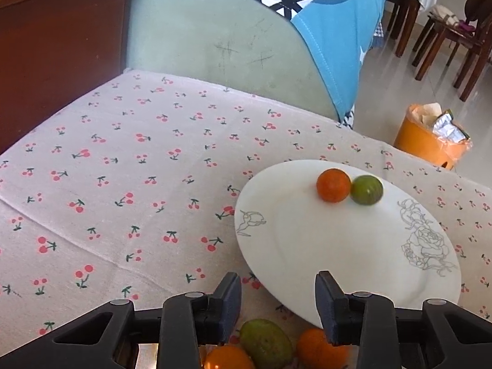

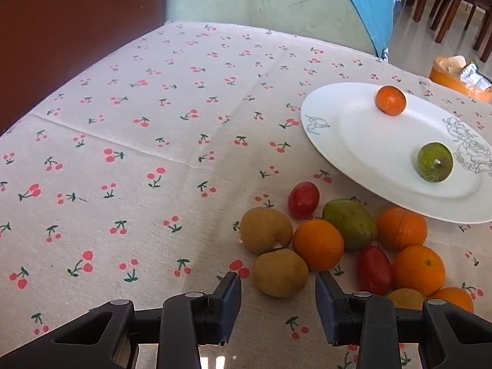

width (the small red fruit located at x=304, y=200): 2cm
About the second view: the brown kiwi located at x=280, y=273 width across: 3cm
